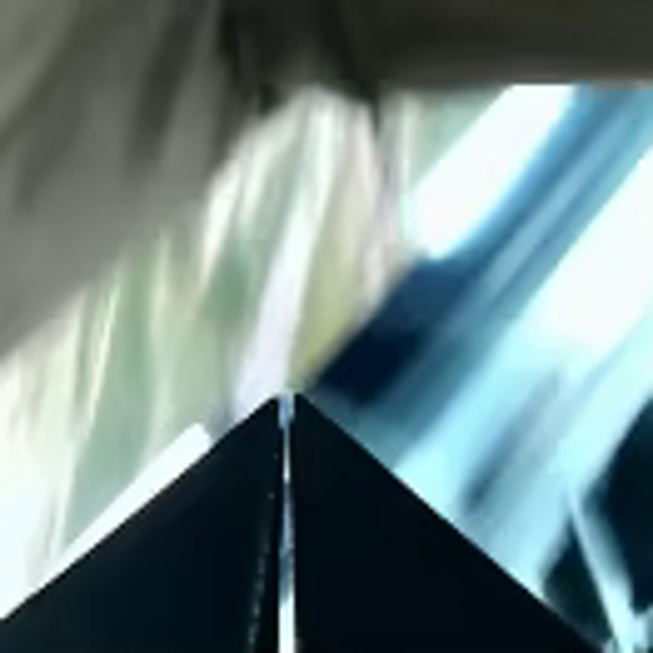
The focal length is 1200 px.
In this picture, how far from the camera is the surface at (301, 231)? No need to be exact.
47 cm
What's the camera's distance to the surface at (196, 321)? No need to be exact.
44 cm
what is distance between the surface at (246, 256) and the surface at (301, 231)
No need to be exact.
3 cm
